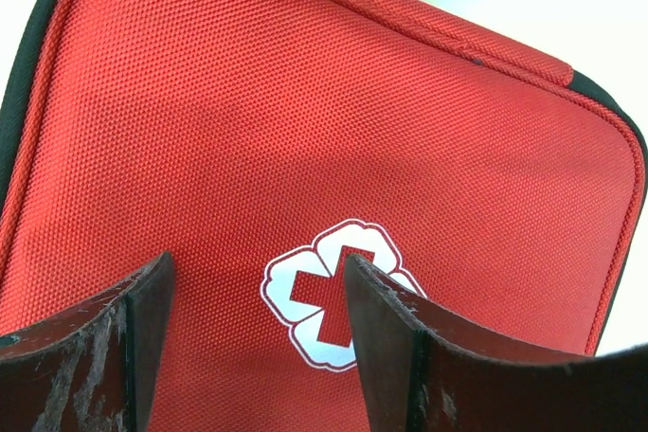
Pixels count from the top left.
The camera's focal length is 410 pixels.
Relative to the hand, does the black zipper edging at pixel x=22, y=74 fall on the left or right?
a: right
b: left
b
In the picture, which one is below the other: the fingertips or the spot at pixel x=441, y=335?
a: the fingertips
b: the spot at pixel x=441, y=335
b
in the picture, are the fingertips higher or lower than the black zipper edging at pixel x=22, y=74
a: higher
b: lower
b
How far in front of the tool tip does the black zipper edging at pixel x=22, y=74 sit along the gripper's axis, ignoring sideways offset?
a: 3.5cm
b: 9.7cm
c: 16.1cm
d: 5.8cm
a
